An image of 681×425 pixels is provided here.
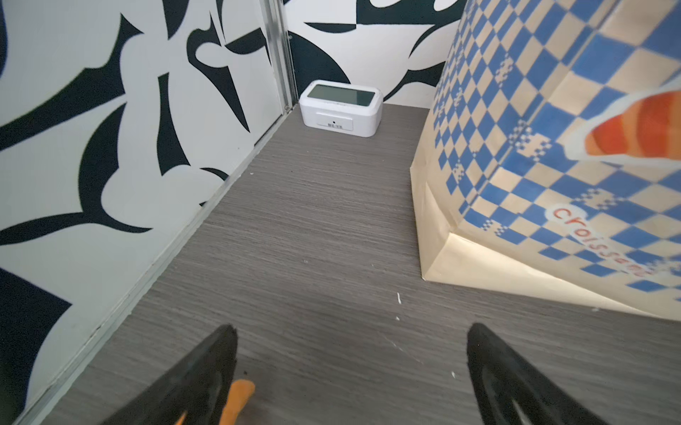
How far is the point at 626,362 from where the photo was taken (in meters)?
0.192

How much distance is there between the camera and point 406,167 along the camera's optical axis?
35.5 centimetres

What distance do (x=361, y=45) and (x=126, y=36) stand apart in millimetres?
357

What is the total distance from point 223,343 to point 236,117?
414mm

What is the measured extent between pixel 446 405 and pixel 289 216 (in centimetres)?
22.7

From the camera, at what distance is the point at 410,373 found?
0.189 m

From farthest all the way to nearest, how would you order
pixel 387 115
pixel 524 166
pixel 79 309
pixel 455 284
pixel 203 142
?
pixel 387 115 > pixel 203 142 > pixel 79 309 > pixel 455 284 > pixel 524 166

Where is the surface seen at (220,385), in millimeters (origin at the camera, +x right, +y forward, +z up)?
(-48, 89, -64)

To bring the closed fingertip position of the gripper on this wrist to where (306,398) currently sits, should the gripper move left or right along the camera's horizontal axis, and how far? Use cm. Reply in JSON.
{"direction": "left", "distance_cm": 3.2}

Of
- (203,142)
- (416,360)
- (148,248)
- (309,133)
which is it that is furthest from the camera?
(309,133)

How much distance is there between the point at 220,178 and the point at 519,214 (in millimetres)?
423

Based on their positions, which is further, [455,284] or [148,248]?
[148,248]

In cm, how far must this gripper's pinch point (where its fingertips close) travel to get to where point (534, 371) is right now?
5.9

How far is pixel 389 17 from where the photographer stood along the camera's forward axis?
16.65 inches

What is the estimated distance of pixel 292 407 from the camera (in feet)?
0.579

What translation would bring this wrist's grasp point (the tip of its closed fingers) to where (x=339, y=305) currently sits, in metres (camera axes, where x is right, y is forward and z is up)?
(-0.008, 0.131, -0.040)

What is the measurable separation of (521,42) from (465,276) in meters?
0.163

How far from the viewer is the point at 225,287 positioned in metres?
0.238

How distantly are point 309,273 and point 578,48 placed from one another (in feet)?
0.775

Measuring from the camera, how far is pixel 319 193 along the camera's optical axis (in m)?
0.321

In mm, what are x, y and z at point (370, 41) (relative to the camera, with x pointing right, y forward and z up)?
(41, 453, 289)

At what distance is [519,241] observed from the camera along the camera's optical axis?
5.98 inches

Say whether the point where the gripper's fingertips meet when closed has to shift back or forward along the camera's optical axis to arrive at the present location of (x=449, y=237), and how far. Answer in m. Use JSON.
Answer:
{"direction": "forward", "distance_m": 0.091}

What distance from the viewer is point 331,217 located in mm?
293

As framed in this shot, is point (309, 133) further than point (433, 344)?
Yes

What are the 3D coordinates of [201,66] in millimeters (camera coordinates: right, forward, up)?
(-210, 336, 182)

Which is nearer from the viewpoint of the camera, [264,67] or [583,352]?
[583,352]
